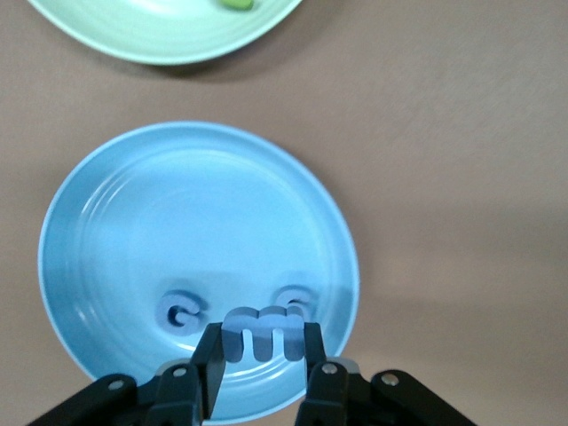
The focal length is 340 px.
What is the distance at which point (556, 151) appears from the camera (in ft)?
0.681

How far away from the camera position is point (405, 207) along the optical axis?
219 mm

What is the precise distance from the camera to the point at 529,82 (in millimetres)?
201

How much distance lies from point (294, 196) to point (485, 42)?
143 millimetres

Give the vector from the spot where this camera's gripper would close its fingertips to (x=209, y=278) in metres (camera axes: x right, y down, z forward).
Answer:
(-0.041, -0.017, 0.066)

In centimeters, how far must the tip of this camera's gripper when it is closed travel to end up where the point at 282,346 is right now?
4.9

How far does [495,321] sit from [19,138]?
0.340 meters

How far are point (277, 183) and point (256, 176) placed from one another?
14 mm

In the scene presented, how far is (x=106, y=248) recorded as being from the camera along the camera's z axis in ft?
0.748

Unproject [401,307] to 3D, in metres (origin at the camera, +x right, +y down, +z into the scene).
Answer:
(0.079, 0.063, 0.233)

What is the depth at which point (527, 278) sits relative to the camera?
0.737ft

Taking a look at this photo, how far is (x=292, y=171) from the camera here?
196 mm

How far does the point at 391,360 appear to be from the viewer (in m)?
0.242

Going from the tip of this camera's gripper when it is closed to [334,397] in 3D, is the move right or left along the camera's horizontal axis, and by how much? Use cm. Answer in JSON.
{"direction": "right", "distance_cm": 2.5}

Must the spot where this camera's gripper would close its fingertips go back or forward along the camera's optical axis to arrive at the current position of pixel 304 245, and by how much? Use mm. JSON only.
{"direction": "forward", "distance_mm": 56}

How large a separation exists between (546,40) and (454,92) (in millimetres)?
56

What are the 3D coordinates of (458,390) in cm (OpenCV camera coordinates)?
(12.4, 12.6, 24.4)

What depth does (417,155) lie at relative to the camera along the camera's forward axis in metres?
0.212

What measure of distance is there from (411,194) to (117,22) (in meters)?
0.202

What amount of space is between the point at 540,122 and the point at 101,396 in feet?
0.842

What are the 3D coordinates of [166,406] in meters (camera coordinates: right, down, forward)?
(-0.032, 0.052, 0.092)

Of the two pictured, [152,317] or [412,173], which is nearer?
[412,173]

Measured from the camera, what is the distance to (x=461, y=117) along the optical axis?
20.7 cm

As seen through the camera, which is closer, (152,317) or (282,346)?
(282,346)
